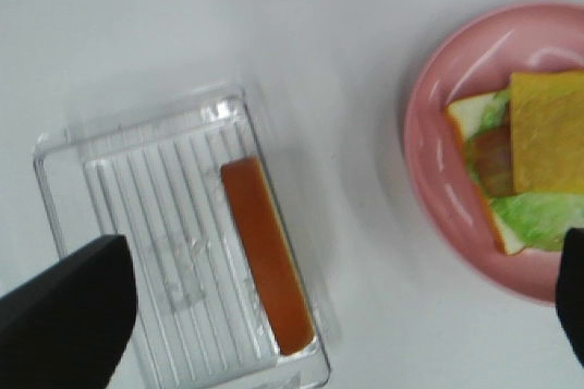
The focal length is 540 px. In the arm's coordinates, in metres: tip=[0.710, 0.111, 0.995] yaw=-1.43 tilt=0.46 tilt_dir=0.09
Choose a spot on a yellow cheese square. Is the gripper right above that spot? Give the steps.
Yellow cheese square: at (580, 124)
Spot straight below the gripper: (329, 210)
Gap right in the image: about 0.162 m
Gap up in the image: about 0.060 m
Image right, in the arm's axes = (cos(yaw), sin(yaw)) = (cos(-1.43), sin(-1.43)) = (0.140, -0.990)
Image up, in the arm's axes = (-sin(yaw), cos(yaw)) = (0.990, 0.140)
Move = gap right * image right + gap up * image up = 0.162 * (0.140, -0.990) + 0.060 * (0.990, 0.140) = (0.082, -0.152) m
Target = tip + move = (0.710, 0.111) + (0.082, -0.152) = (0.792, -0.041) m
Length of the move = sqrt(0.082^2 + (-0.152)^2) = 0.173 m
Lined up (within 0.02 m)? 0.173 >= 0.02, so no
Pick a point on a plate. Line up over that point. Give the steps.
Plate: at (531, 37)
Spot straight below the gripper: (329, 210)
Gap right in the image: about 0.144 m
Gap up in the image: about 0.126 m
Image right, in the arm's axes = (cos(yaw), sin(yaw)) = (cos(-1.43), sin(-1.43)) = (0.140, -0.990)
Image up, in the arm's axes = (-sin(yaw), cos(yaw)) = (0.990, 0.140)
Move = gap right * image right + gap up * image up = 0.144 * (0.140, -0.990) + 0.126 * (0.990, 0.140) = (0.145, -0.125) m
Target = tip + move = (0.710, 0.111) + (0.145, -0.125) = (0.855, -0.014) m
Length of the move = sqrt(0.145^2 + (-0.125)^2) = 0.191 m
Lined up before moving (within 0.02 m)? 0.191 >= 0.02, so no
